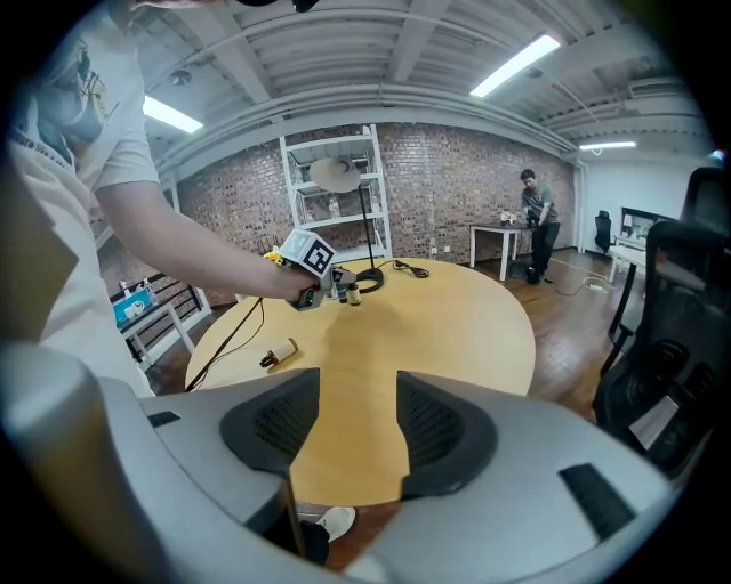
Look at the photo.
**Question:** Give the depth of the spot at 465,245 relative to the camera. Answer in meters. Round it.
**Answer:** approximately 2.63 m

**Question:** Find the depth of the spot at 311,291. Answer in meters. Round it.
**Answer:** approximately 0.36 m

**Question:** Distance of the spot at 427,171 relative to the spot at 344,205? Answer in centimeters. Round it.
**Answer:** approximately 136 cm

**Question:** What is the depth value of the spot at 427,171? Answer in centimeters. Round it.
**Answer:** approximately 220 cm

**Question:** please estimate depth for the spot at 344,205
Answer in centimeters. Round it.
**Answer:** approximately 228 cm

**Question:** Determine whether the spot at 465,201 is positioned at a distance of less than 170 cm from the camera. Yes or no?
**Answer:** no

